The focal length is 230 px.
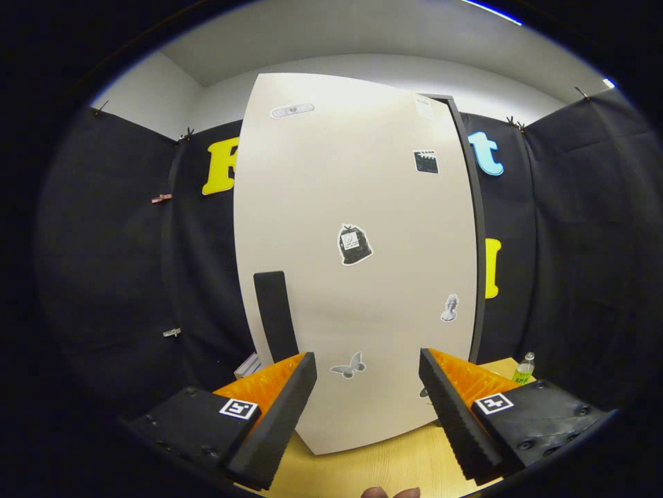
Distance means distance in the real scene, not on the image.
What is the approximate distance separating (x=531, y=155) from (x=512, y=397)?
1.33m

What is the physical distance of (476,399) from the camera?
62 millimetres

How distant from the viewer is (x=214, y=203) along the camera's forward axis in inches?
32.16

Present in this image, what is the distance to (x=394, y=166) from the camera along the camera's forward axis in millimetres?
310

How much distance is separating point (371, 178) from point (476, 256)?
0.23m

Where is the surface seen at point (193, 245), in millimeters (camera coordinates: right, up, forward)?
(-571, 24, 807)

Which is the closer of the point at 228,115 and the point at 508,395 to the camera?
the point at 508,395

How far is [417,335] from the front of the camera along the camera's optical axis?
31.4cm

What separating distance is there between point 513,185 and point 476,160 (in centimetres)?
23.8

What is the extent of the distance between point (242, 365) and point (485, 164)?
1.28 metres

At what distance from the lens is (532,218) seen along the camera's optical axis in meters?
0.78

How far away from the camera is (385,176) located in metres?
0.31

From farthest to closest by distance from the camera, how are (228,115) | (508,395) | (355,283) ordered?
(228,115) > (355,283) > (508,395)

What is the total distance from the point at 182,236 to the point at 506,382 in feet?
3.44

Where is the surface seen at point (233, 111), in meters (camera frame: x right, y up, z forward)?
(-0.559, 0.829, 0.908)

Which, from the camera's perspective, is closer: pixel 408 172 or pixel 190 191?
pixel 408 172

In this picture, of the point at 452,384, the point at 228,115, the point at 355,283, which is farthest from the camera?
the point at 228,115

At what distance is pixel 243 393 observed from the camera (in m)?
0.09

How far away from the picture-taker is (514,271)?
804mm

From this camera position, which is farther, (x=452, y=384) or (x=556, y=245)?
(x=556, y=245)

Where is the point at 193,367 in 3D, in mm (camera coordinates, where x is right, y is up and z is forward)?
(-619, -556, 707)

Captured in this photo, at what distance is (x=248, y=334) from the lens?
797 millimetres

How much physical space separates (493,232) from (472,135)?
0.55 meters
